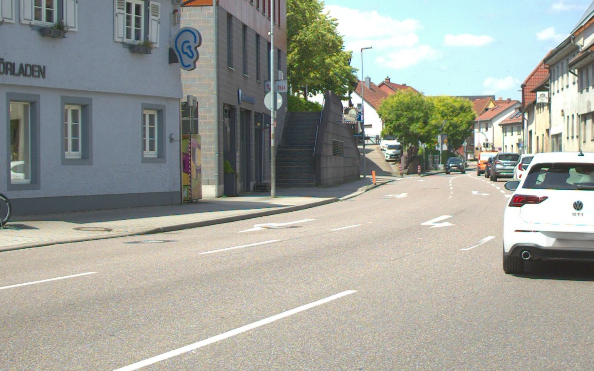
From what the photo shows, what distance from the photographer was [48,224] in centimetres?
2624

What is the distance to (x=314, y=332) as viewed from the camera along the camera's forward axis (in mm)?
10853

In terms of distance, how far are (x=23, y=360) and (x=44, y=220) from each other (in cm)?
1772

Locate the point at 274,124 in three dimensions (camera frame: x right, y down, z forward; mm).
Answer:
(-824, -2248, 48987)

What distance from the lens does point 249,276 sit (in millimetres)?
15390

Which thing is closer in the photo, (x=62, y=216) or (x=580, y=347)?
(x=580, y=347)

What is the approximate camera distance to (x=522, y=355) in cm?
980

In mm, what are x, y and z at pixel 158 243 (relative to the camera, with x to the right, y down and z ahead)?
(-2304, 954, 22085)

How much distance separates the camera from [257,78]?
47.0 metres

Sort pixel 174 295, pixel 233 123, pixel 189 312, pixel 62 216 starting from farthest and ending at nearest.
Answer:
pixel 233 123, pixel 62 216, pixel 174 295, pixel 189 312

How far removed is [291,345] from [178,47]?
944 inches

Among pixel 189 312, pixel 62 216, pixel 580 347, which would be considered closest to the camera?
pixel 580 347

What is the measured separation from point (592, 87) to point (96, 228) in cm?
4565

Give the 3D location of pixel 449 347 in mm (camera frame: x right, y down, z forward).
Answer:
(1164, 1229, 10089)

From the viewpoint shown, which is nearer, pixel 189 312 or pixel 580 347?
pixel 580 347

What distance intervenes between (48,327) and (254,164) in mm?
37598

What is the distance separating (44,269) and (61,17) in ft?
42.9

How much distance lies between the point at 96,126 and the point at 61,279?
50.1 feet

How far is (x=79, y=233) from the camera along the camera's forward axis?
24.7 m

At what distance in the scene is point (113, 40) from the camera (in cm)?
3072

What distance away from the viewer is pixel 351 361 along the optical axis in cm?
948

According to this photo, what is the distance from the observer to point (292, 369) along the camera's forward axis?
9025mm

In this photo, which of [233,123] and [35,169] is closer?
[35,169]
